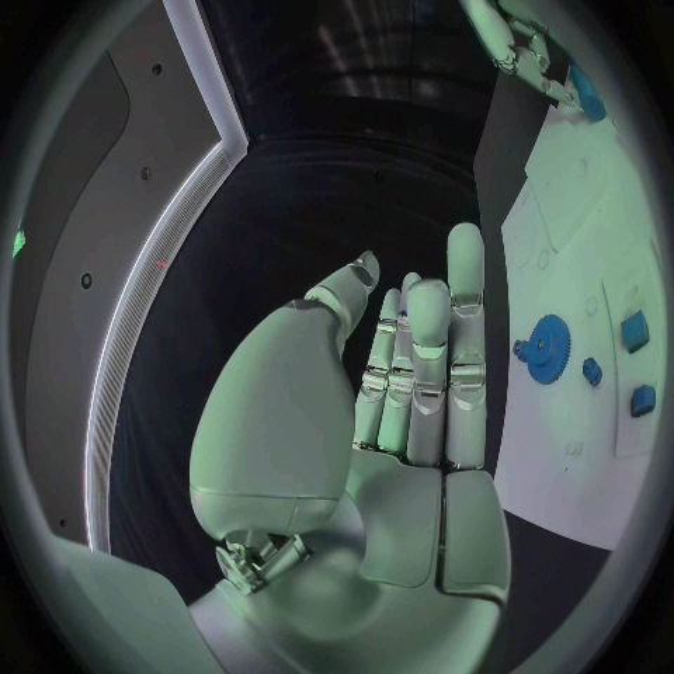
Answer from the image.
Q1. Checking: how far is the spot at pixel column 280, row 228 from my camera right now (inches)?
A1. 33.5 inches.

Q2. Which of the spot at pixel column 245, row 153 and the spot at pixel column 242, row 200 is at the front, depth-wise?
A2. The spot at pixel column 242, row 200.

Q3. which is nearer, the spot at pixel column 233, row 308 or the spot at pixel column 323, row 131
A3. The spot at pixel column 233, row 308.

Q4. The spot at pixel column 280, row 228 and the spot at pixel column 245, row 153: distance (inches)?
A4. 43.2 inches.

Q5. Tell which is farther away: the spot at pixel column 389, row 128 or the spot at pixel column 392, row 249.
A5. The spot at pixel column 389, row 128.

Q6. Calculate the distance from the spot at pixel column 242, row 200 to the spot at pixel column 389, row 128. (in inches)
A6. 42.9 inches.

